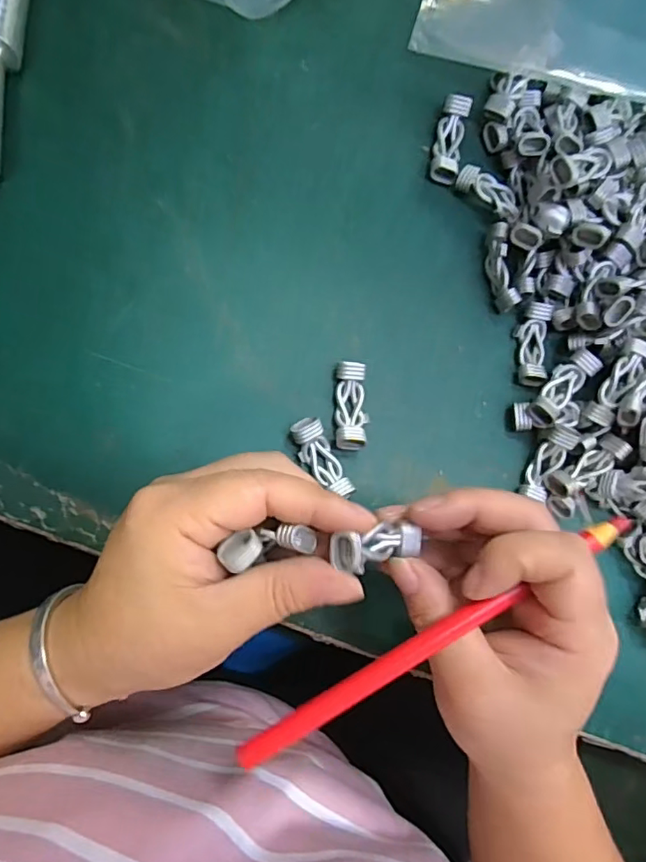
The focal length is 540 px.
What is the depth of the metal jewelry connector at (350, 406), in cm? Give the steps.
Opposite edges: (350, 361), (350, 451)
Physical span parallel to the image plane ≈ 4.6 cm
Span in the image = 451 − 361 = 90 px
Distance from the camera = focal length × physical span ÷ span in the image = 540 × 4.6 ÷ 90 = 27.6 cm
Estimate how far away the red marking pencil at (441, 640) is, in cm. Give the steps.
Opposite edges: (237, 764), (627, 518)
Physical span parallel to the image plane ≈ 17.2 cm
Span in the image = √((627 − 237)² + (764 − 518)²) = 461 px
Distance from the camera = focal length × physical span ÷ span in the image = 540 × 17.2 ÷ 461 = 20.1 cm
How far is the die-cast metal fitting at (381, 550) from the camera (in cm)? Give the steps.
Opposite edges: (328, 560), (422, 534)
Physical span parallel to the image plane ≈ 3.7 cm
Span in the image = √((422 − 328)² + (560 − 534)²) = 98 px
Distance from the camera = focal length × physical span ÷ span in the image = 540 × 3.7 ÷ 98 = 20.4 cm
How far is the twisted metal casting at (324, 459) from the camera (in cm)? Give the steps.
Opposite edges: (304, 418), (345, 498)
Physical span parallel to the image plane ≈ 4.6 cm
Span in the image = √((345 − 304)² + (498 − 418)²) = 90 px
Distance from the camera = focal length × physical span ÷ span in the image = 540 × 4.6 ÷ 90 = 27.6 cm
